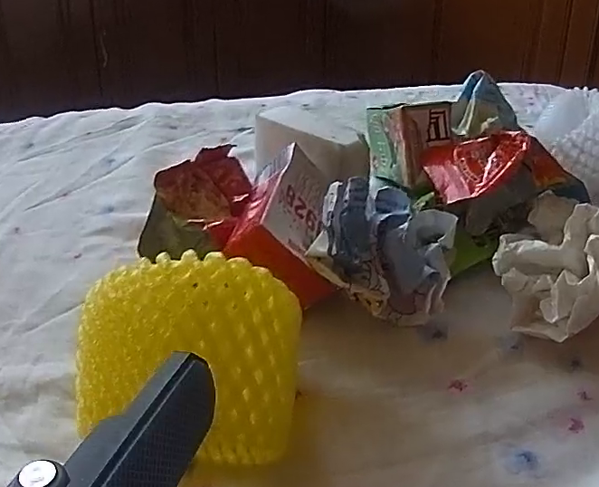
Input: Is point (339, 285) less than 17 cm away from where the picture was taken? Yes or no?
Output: no
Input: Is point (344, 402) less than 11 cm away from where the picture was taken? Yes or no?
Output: no
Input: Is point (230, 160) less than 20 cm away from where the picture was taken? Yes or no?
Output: no
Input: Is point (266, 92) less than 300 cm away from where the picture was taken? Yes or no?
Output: yes
